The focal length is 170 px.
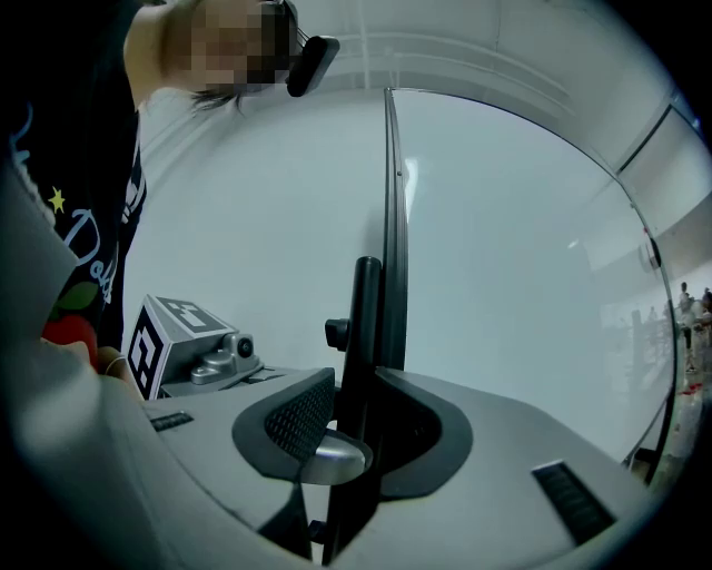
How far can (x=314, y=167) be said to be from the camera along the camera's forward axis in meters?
0.603

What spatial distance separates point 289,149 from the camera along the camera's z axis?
68.3cm

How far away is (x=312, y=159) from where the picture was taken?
24.61 inches

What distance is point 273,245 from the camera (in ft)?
1.628

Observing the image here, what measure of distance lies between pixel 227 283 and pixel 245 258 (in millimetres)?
100

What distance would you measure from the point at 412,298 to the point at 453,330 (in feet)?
0.402

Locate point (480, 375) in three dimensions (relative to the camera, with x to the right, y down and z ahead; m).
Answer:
(0.284, 0.214, 0.311)

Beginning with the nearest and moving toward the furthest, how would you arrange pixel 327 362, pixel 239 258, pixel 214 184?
pixel 327 362 → pixel 239 258 → pixel 214 184

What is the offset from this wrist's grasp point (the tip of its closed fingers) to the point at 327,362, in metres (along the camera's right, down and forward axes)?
(-0.062, 0.131, 0.261)

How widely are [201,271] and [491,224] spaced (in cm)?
102.4

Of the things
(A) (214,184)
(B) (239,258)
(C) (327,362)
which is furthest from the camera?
(A) (214,184)

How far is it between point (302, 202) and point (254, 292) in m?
0.342

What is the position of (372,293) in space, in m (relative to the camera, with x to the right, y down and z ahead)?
(0.010, 0.007, 0.113)

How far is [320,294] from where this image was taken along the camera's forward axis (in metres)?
0.428

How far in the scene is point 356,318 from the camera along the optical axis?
110mm

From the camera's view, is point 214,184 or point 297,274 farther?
point 214,184

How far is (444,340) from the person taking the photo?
35.1 cm

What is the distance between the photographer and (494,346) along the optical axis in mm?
327

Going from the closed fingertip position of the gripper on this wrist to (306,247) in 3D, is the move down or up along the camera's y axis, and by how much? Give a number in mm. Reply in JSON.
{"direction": "up", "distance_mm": 158}

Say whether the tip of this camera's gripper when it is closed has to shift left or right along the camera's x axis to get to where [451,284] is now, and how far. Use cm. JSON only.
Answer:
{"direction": "right", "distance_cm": 24.2}

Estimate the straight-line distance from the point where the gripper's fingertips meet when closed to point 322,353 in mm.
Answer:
303

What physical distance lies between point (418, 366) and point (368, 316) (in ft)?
1.011

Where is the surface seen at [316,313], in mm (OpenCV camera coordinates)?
(-102, 76, 412)

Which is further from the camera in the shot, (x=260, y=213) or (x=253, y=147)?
(x=253, y=147)

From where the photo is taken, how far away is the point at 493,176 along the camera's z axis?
1.664 feet

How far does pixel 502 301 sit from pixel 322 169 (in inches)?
29.75

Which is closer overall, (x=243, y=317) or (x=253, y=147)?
(x=243, y=317)
